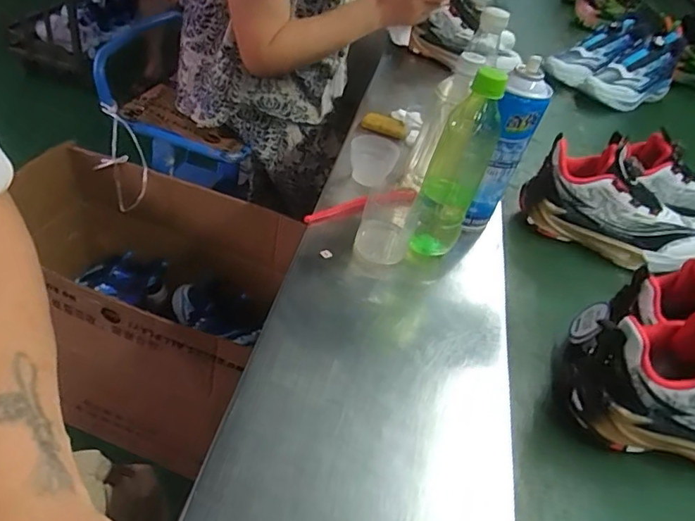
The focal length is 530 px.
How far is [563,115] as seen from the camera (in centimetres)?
120.1

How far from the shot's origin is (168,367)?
0.915 m

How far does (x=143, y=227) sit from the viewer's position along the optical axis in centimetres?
115.3

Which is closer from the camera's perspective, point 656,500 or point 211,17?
point 656,500

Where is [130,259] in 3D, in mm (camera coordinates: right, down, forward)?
(-509, -3, 1192)

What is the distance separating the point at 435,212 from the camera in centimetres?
58.9

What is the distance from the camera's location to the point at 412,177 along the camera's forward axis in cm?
73.5

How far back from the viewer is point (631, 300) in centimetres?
53.9

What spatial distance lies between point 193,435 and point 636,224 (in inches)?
30.29

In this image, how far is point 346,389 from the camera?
46.5cm

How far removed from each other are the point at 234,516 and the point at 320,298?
0.777ft

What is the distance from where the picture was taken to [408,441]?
0.439 m

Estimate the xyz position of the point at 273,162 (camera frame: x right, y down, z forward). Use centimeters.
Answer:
(-15.5, -20.4, 108.4)

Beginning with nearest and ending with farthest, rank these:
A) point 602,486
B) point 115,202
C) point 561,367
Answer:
point 602,486
point 561,367
point 115,202

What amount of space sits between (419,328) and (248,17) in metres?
0.692

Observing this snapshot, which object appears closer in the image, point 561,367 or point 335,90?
point 561,367

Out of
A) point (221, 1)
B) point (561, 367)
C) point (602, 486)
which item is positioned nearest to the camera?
point (602, 486)

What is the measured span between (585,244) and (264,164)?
63.0 cm

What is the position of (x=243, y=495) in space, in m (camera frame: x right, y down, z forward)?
(-0.076, 0.171, 0.379)

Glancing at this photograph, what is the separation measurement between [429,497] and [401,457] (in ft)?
0.117

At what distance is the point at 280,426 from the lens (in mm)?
425

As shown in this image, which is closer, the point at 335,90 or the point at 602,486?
the point at 602,486

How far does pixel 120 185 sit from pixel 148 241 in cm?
15.6
